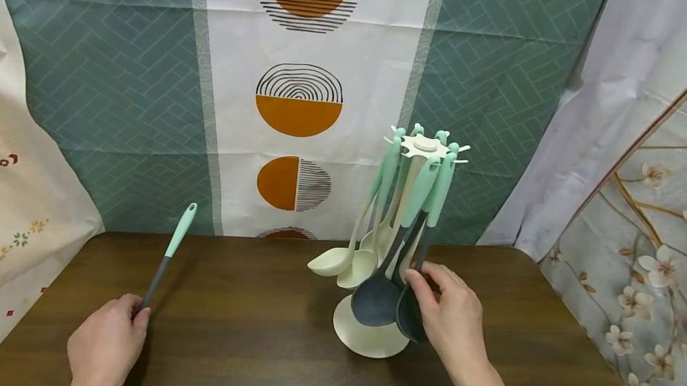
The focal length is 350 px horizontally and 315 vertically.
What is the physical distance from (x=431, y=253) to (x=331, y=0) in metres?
0.627

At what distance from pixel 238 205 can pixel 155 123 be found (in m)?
0.251

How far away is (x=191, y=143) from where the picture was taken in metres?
0.622

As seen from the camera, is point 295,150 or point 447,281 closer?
point 447,281

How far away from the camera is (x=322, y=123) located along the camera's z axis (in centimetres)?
62.8

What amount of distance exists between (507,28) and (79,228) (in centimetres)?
88.8

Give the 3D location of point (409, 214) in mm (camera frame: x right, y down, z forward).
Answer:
(79, 28, 436)

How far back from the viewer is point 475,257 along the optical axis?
828mm

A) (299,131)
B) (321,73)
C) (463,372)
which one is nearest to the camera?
(463,372)

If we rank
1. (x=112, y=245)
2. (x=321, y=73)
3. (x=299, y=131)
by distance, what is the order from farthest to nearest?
(x=112, y=245), (x=299, y=131), (x=321, y=73)

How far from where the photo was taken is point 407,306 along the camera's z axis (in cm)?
55.7

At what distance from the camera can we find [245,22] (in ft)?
1.713

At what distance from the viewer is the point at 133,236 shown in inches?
30.03

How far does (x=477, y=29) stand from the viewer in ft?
1.812

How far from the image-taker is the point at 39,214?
60.9 cm

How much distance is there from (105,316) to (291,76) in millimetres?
483

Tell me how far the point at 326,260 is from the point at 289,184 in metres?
0.205

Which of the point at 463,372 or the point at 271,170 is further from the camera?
the point at 271,170

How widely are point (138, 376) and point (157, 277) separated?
0.519 feet

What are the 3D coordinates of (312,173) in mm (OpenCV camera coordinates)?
(-63, -43, 694)

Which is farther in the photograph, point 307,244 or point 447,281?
point 307,244

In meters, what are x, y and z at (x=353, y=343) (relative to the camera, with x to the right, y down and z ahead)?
(0.015, 0.279, 0.602)

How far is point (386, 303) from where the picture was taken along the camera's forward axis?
551mm
